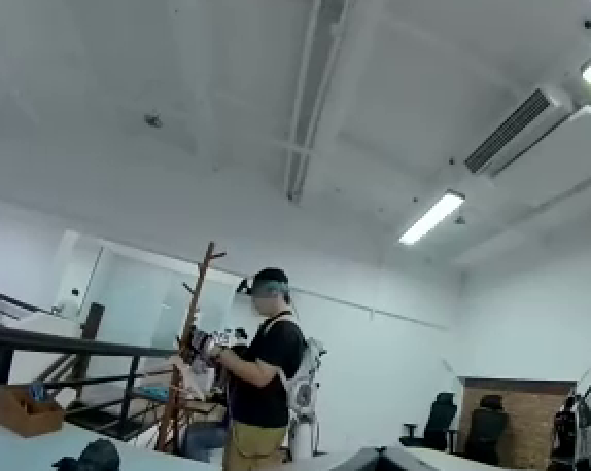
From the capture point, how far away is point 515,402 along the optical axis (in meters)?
2.588

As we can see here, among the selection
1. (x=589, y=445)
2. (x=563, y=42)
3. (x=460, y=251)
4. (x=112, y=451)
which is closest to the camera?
(x=112, y=451)

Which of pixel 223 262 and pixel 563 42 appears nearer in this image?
pixel 563 42

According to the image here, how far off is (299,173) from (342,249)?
124.7 centimetres

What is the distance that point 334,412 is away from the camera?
3648 mm

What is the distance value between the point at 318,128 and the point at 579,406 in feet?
10.755

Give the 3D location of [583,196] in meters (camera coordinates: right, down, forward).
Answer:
(2.815, -0.544, 2.308)

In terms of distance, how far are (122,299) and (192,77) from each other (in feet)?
12.540

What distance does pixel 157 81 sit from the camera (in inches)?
137.74

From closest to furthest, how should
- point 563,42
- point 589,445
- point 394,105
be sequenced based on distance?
point 589,445, point 563,42, point 394,105

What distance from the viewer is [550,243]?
9.292 ft

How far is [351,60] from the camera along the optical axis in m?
2.349

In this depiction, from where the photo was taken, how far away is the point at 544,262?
2836 millimetres

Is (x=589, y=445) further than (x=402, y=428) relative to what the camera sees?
No

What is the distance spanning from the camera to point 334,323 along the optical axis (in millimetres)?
4101

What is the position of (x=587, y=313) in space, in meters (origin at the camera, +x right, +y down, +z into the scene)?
(2.736, 0.644, 2.044)

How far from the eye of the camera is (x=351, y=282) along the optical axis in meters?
4.319

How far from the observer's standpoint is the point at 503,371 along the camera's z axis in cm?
289.8

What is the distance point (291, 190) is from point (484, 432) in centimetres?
398.2

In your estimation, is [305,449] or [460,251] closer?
[305,449]

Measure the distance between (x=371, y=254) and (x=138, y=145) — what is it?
12.564 ft

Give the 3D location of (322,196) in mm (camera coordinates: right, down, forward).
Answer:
(380, -580, 4636)

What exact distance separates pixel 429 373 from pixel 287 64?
4.224m
